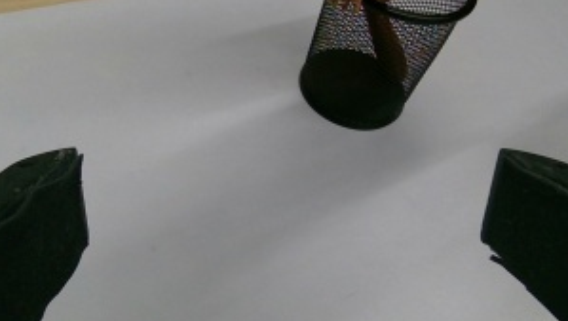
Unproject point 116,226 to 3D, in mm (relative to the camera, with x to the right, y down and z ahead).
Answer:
(-93, 37, 224)

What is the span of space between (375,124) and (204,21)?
0.542 feet

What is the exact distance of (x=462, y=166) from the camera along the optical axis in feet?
1.00

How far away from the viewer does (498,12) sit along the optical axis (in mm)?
442

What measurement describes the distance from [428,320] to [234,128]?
0.546ft

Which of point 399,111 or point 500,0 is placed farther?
point 500,0

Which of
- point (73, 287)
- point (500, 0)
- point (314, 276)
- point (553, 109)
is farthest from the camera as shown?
point (500, 0)

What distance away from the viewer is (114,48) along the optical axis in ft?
1.00

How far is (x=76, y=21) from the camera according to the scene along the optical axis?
1.026ft

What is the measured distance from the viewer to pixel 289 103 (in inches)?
12.06

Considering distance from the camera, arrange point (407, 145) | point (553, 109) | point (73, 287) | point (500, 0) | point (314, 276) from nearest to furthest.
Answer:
point (73, 287) < point (314, 276) < point (407, 145) < point (553, 109) < point (500, 0)

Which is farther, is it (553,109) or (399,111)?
(553,109)

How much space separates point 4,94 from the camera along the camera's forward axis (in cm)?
25.9

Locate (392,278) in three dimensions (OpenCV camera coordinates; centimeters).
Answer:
(6.2, 6.8, 24.1)

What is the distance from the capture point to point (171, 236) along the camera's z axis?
0.746 ft

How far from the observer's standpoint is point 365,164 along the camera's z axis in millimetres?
287

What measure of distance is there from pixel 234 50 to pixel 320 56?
80 mm

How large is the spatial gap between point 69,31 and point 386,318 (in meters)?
0.30

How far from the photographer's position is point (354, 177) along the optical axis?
0.28 m

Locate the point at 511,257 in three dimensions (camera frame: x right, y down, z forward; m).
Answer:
(0.047, 0.020, 0.087)

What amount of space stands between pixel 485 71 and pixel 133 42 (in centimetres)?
30.2

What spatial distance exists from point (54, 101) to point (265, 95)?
145 millimetres

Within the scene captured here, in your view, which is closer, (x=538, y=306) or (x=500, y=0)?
(x=538, y=306)
